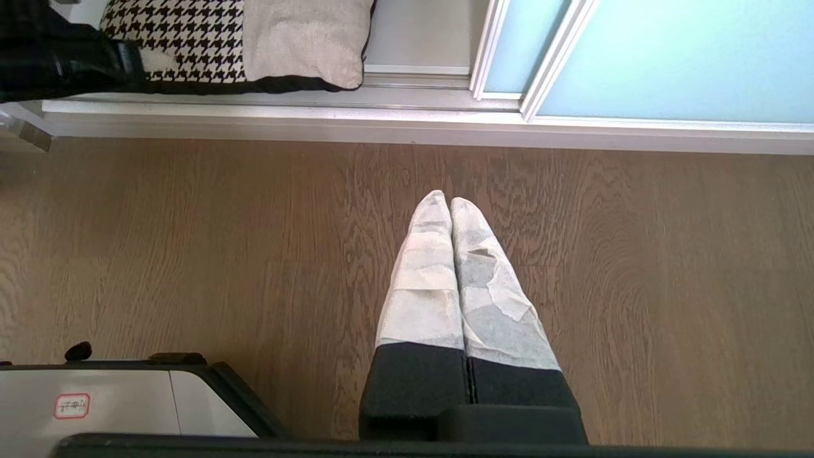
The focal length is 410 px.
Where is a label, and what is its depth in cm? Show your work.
Location: (72, 404)
Opposite edges: (55, 406), (89, 406)
Size in pixels = 89 − 55 = 34 px
Real size ≈ 3.5 cm
Depth = focal length × real size ÷ size in pixels = 410 × 3.5 ÷ 34 = 42.2 cm
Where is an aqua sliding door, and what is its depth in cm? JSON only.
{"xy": [668, 56], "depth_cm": 55.7}
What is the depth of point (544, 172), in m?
0.781
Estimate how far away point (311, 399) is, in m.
0.680
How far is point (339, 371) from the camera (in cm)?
69.1
